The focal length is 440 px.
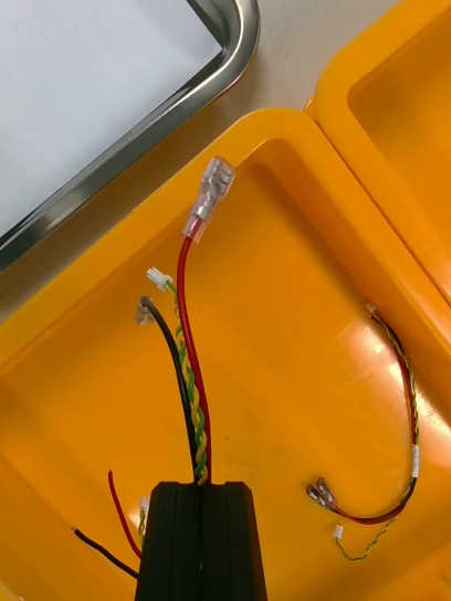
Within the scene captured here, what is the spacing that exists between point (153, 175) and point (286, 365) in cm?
15.1

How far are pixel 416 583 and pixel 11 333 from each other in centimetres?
32.5

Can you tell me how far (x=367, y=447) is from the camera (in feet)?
1.018

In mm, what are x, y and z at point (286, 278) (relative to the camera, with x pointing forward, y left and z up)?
(283, -39, 14)

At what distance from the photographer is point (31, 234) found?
9.49 inches

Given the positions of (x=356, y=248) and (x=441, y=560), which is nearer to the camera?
(x=356, y=248)

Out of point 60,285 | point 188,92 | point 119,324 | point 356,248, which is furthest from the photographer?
point 119,324

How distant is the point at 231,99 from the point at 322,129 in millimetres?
80

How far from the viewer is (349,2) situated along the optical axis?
0.823 ft

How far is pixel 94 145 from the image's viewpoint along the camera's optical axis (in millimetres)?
258

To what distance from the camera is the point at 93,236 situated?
272mm

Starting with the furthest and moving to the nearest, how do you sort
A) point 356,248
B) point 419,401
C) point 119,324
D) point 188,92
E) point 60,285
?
1. point 419,401
2. point 119,324
3. point 188,92
4. point 356,248
5. point 60,285

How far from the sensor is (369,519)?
1.051ft

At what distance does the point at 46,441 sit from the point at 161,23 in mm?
279

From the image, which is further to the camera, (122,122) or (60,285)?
(122,122)

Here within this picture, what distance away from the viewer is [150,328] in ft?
0.938

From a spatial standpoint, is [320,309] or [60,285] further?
[320,309]

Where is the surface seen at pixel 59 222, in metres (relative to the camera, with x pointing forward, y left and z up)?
(0.239, 0.094, 0.044)

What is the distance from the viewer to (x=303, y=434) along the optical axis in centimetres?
30.6

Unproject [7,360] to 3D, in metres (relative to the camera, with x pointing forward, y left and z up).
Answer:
(0.221, 0.113, -0.031)

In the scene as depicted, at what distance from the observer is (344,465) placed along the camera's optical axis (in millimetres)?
312

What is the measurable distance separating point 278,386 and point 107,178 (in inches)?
6.76

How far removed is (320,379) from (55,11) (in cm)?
28.1
